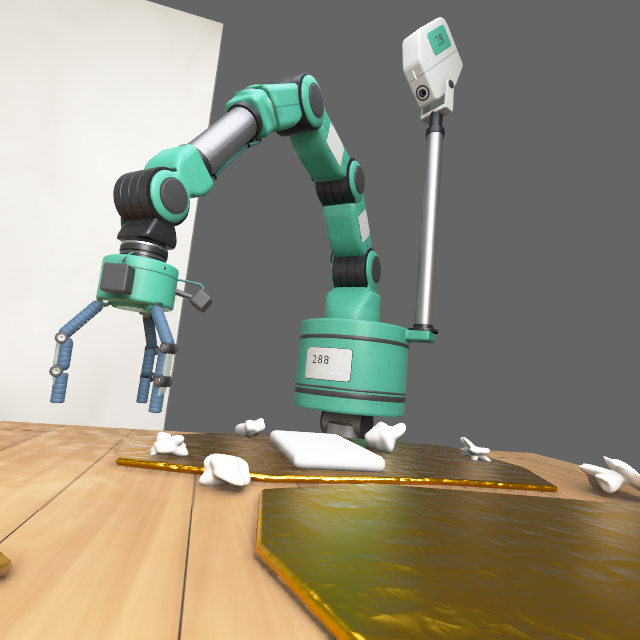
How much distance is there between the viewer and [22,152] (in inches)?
55.01

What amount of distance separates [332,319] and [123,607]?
0.977 metres

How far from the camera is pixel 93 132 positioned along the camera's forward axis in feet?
4.805

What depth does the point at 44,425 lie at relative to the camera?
740 mm

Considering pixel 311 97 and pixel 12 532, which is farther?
pixel 311 97

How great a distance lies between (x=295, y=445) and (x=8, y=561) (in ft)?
1.264

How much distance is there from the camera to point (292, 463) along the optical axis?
0.544m

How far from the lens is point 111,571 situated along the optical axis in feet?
0.825

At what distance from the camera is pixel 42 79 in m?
1.440

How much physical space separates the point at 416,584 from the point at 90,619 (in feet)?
0.580

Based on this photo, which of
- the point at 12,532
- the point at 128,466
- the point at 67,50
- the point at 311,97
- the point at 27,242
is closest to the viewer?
the point at 12,532

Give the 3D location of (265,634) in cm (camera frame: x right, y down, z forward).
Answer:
(-2.7, 15.5, 20.5)

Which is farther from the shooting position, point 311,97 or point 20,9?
point 20,9

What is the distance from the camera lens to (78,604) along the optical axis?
215 mm

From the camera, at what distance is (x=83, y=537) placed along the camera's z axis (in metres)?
0.295

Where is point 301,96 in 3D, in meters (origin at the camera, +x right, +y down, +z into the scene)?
(-0.040, -0.479, 0.890)

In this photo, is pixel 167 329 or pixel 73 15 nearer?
pixel 167 329

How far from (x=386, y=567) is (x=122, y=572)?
6.45 inches

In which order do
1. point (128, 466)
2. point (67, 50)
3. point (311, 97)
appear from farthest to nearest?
point (67, 50)
point (311, 97)
point (128, 466)

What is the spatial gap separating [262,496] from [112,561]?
0.159 metres

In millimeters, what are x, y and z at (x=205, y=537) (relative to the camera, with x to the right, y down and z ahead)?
(-87, 166, 316)

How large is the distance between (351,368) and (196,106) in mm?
1178

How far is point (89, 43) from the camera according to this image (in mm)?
1496
